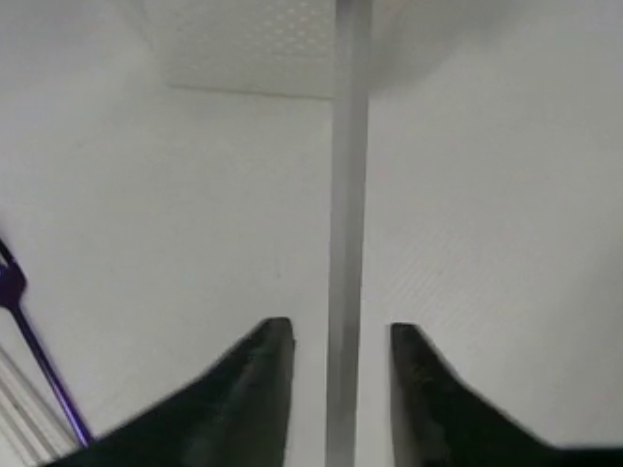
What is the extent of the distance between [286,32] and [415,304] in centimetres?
16.7

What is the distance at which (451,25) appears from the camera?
49.6 cm

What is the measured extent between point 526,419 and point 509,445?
0.336 metres

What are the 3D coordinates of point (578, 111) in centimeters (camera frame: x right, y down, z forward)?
(17.7, -8.1, 47.5)

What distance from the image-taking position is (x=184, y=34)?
414mm

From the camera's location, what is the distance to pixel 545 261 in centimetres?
43.1

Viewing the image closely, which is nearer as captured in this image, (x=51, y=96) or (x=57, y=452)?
(x=57, y=452)

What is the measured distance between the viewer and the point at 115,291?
0.409m

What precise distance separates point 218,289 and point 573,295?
0.206 meters

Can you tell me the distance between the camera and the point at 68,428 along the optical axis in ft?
1.246

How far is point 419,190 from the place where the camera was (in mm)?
445

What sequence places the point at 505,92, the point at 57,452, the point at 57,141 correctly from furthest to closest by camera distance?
the point at 505,92 → the point at 57,141 → the point at 57,452

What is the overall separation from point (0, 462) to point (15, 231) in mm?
125

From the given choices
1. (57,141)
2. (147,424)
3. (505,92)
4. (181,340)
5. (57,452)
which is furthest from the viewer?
(505,92)

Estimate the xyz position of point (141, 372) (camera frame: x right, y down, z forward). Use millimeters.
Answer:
(-89, 73, 393)

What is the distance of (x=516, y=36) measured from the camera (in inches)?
19.49

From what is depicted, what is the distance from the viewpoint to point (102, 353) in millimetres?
396

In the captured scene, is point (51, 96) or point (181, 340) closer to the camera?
point (181, 340)

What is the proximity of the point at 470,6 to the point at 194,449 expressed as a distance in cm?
47.4

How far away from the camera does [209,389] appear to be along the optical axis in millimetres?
105

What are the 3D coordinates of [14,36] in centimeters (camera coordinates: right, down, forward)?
(-18.3, -12.2, 46.9)

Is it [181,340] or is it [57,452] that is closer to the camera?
[57,452]

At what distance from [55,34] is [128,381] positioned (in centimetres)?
22.7
